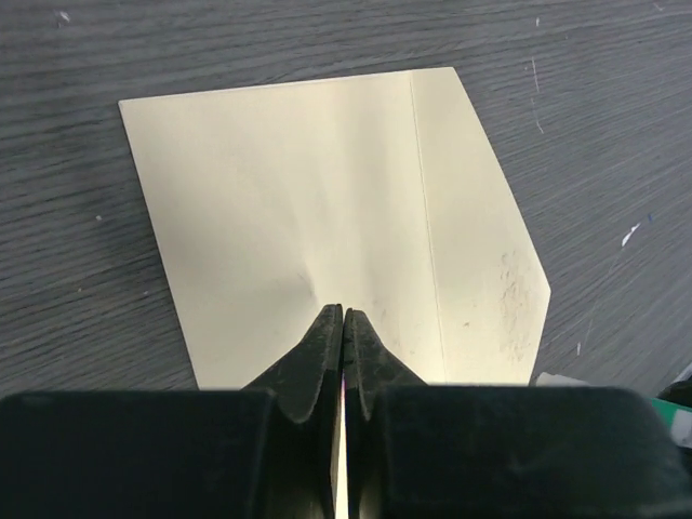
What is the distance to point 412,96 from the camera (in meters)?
0.191

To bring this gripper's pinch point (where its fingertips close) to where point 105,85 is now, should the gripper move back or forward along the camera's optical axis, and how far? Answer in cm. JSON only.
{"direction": "back", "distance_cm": 2.1}

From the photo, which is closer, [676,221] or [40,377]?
[40,377]

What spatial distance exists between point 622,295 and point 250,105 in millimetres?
288

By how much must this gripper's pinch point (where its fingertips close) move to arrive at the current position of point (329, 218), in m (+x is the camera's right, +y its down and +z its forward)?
(-0.005, -0.034, 0.026)

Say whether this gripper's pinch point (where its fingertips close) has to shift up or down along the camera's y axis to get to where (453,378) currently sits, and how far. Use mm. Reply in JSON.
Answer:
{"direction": "down", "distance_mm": 39}

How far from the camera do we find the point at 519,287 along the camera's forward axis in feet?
0.819

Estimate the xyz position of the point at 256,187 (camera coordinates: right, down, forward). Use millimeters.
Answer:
(-30, -24, 158)

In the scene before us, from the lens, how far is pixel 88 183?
12.9cm

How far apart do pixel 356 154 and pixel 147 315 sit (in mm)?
94

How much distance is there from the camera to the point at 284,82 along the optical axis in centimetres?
15.9

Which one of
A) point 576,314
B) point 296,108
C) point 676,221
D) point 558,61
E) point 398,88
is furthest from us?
point 676,221

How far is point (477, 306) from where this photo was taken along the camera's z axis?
23.1cm

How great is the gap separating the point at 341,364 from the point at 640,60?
0.306 metres

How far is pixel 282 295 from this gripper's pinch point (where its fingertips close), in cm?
2.9

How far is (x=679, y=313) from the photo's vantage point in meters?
0.383

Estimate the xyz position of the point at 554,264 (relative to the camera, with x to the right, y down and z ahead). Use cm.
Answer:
(11.9, 0.3, 26.6)

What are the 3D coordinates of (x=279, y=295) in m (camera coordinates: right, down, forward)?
(-0.024, 0.013, 0.168)

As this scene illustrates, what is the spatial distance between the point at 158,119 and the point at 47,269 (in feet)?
0.172

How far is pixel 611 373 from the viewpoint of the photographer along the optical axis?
1.071 feet

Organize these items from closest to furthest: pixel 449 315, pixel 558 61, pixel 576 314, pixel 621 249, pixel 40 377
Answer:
pixel 40 377 < pixel 449 315 < pixel 558 61 < pixel 576 314 < pixel 621 249

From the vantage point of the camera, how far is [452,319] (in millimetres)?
222

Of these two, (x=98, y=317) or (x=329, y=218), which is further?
(x=329, y=218)

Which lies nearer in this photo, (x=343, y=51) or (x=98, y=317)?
(x=98, y=317)

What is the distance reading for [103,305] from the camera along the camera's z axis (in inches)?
5.33

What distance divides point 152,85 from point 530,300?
212 mm

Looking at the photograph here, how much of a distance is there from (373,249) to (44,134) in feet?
0.380
